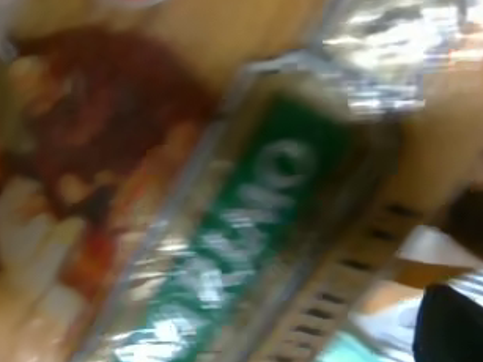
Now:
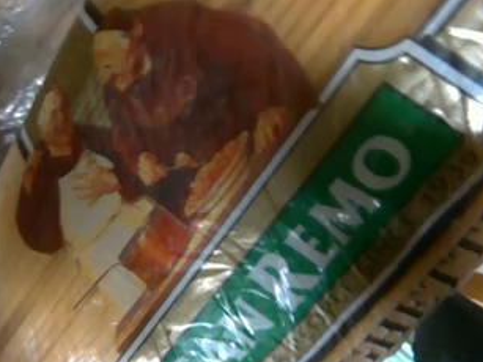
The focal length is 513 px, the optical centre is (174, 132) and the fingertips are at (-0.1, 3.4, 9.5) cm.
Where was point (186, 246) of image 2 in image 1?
[114, 259]
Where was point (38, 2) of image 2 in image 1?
out of view
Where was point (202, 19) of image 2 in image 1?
[110, 42]
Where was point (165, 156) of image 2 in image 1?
[86, 175]
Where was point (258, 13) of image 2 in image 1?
[159, 33]
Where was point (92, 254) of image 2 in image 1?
[28, 275]
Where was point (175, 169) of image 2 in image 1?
[98, 186]
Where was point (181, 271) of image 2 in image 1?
[113, 283]
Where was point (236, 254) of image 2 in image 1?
[162, 261]
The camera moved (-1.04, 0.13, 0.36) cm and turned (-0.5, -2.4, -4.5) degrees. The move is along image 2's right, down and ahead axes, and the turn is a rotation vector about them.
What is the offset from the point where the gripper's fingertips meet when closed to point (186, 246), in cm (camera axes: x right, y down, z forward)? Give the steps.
Match in image 1: (114, 259)
Lens distortion: small
With the camera's turn undone = (114, 259) rotated by (0.5, 2.4, 4.5) degrees = (126, 249)
Parallax in x = 126 - 186 = -60 px
Pixels from centre = 126 - 174 = -48 px
Depth = (focal length * move right - pixels from centre * move ahead) / parallax = (513 * (-1.04) - (-48) * 0.36) / (-60) = (-533.52 - (-17.28)) / (-60) = -516.24 / (-60) = 8.6 cm
Right of the camera = (x - centre x) * depth / focal length = (186 - 174) * 8.6 / 513 = 0.2 cm
Down from the camera = (y - centre y) * depth / focal length = (246 - 132) * 8.6 / 513 = 1.9 cm
From the fingertips = (right, down, depth) - fingertips = (0.2, 1.9, 8.6) - (-0.1, 3.4, 9.5) = (0.3, -1.5, -0.9) cm
If I closed now, would that point be between the fingertips? maybe
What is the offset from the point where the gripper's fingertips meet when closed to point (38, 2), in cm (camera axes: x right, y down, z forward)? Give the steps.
Match in image 1: out of view, so can't triangulate
Depth: about 11.5 cm
Right of the camera = (x - centre x) * depth / focal length = (38 - 174) * 11.5 / 513 = -3.0 cm
Down from the camera = (y - centre y) * depth / focal length = (2 - 132) * 11.5 / 513 = -2.9 cm
From the fingertips = (right, down, depth) - fingertips = (-3.0, -2.9, 11.5) - (-0.1, 3.4, 9.5) = (-2.9, -6.3, 2.0) cm
If I closed now, would that point be between the fingertips? no
